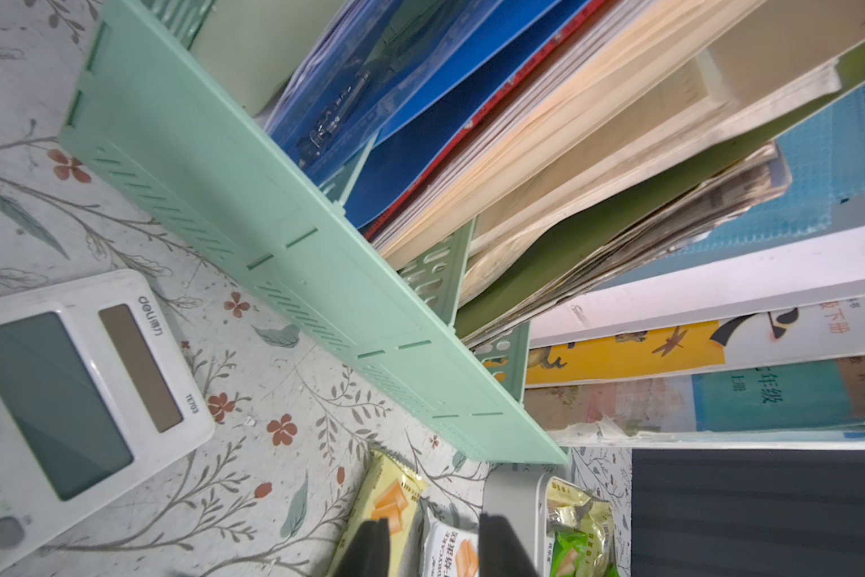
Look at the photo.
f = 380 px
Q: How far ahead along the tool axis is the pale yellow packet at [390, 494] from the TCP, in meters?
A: 0.108
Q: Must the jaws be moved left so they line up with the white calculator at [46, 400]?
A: yes
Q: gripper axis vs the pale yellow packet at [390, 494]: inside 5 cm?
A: no
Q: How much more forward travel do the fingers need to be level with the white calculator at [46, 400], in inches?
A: 1.7
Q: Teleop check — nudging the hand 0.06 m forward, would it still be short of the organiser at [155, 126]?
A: yes
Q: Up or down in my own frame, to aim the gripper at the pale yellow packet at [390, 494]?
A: down
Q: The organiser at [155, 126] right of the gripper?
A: no
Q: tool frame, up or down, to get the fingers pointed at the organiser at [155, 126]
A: up
